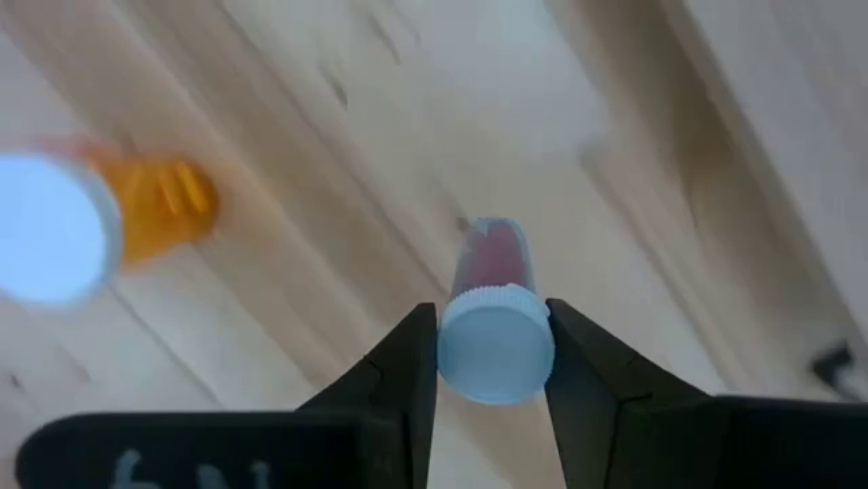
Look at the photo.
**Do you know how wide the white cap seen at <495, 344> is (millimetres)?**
About 23 millimetres, judging by the image.

